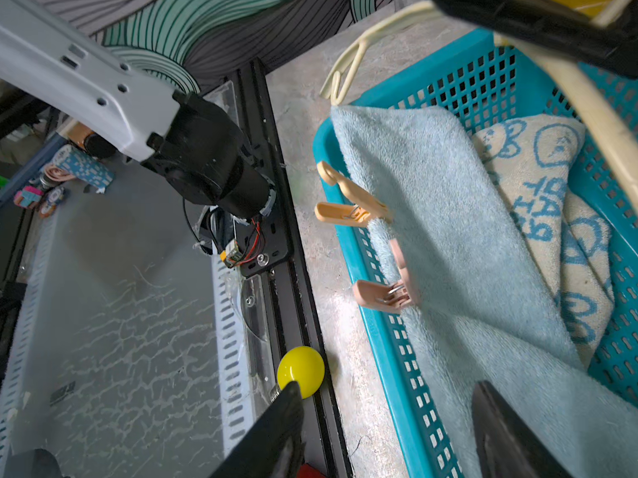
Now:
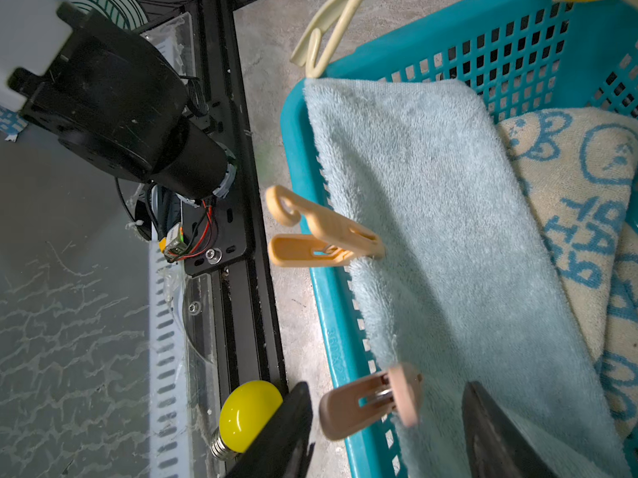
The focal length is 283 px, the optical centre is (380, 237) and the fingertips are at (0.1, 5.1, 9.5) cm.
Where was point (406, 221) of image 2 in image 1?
[407, 204]
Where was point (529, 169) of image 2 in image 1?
[500, 165]
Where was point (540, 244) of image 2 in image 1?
[506, 215]
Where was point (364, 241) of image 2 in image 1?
[377, 206]
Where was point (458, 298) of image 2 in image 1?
[447, 255]
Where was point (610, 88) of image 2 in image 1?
[556, 98]
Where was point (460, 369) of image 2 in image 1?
[453, 302]
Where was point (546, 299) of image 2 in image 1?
[511, 251]
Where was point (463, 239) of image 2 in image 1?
[447, 214]
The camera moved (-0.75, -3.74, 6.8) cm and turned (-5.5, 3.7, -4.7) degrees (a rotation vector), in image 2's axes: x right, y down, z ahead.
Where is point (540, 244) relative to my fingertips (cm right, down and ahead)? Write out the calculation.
Same point in image 1: (506, 215)
Lens distortion: small
Corrected for the turn = (506, 215) rotated by (5.5, -3.7, 4.7) degrees = (488, 198)
Disparity in x = 488 - 540 = -52 px
Pixels from centre = 488 - 380 = 108 px
Depth = (focal length * move right - pixels from centre * move ahead) / disparity = (283 * (-0.75) - 108 * 6.8) / (-52) = (-212.25 - 734.4) / (-52) = -946.65 / (-52) = 18.2 cm
Right of the camera = (x - centre x) * depth / focal length = (540 - 380) * 18.2 / 283 = 10.3 cm
Down from the camera = (y - centre y) * depth / focal length = (244 - 237) * 18.2 / 283 = 0.5 cm
From the fingertips = (right, down, depth) - fingertips = (10.3, 0.5, 18.2) - (0.1, 5.1, 9.5) = (10.2, -4.6, 8.7) cm
Between the fingers? no
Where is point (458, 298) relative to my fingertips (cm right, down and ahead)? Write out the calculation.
Same point in image 1: (447, 255)
Lens distortion: small
Corrected for the turn = (447, 255) rotated by (5.5, -3.7, 4.7) degrees = (427, 232)
Disparity in y = 232 - 298 = -66 px
Pixels from centre = 232 - 237 = -5 px
Depth = (focal length * move down - pixels from centre * move ahead) / disparity = (283 * (-3.74) - (-5) * 6.8) / (-66) = (-1058.42 - (-34)) / (-66) = -1024.42 / (-66) = 15.5 cm
Right of the camera ~ 4.3 cm
Down from the camera ~ 3.1 cm
From the fingertips = (right, down, depth) - fingertips = (4.3, 3.1, 15.5) - (0.1, 5.1, 9.5) = (4.2, -2.0, 6.0) cm
Between the fingers? no
